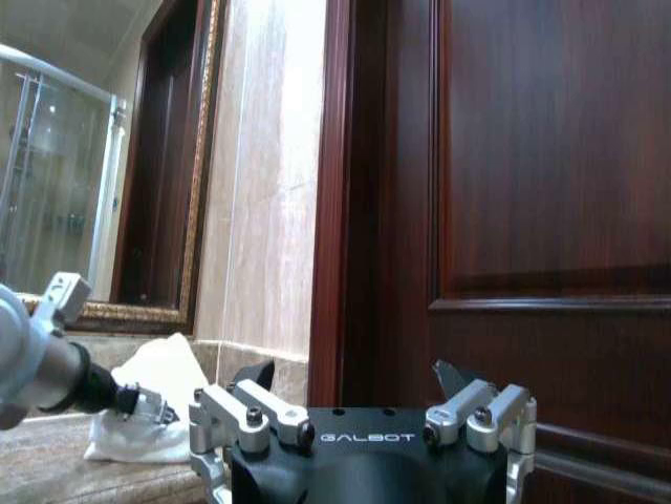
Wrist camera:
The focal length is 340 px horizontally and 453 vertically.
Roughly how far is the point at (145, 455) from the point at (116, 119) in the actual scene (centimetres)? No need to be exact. It comes to 209 cm.
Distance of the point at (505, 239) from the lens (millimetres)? Around 538 mm.
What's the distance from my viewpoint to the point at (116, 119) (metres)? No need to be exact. Depth: 2.07 m.
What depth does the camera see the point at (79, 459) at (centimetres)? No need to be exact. Depth: 50 cm.
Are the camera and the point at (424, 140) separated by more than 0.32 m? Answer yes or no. yes
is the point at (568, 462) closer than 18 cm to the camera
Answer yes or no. no
